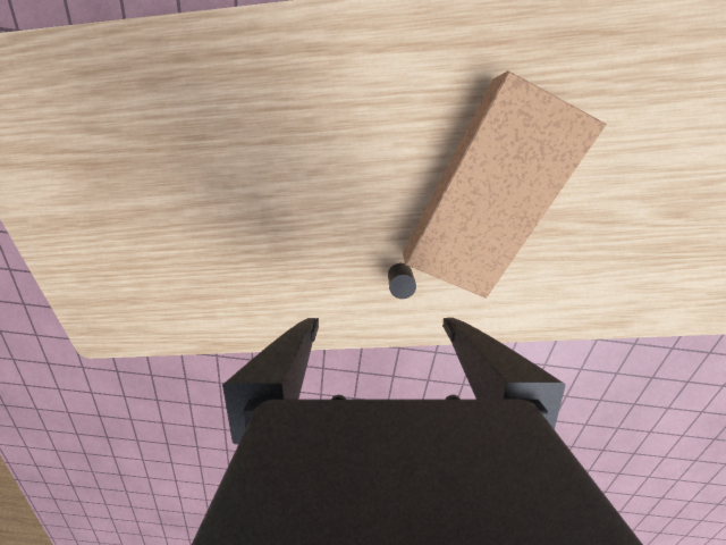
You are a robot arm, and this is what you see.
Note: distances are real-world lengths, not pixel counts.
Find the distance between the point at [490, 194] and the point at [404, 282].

7.0 cm

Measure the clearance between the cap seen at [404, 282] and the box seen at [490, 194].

0.6 cm

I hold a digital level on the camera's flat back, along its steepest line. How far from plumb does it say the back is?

66°

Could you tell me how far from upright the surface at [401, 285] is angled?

90°

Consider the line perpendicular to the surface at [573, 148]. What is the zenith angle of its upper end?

0°

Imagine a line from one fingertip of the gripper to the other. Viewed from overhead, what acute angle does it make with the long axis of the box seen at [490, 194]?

67°

